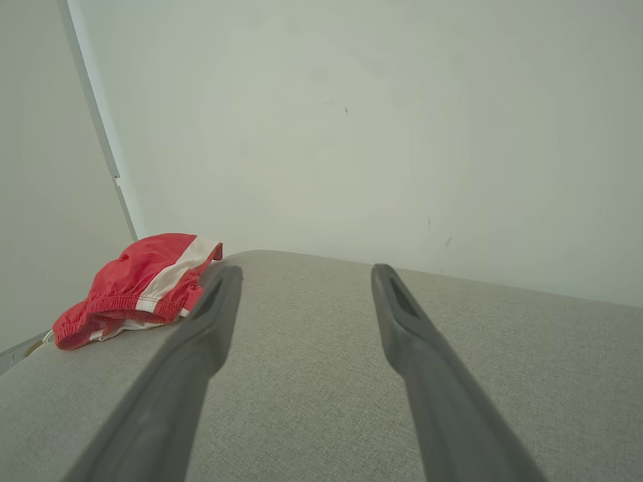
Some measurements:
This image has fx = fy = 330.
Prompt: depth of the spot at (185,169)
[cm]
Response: 90.4

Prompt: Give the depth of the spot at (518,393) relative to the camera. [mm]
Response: 227

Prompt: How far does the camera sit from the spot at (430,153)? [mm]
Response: 535

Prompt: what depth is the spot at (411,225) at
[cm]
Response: 58.7

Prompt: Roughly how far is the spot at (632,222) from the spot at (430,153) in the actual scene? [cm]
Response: 27.7

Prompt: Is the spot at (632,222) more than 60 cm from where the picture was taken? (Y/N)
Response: N

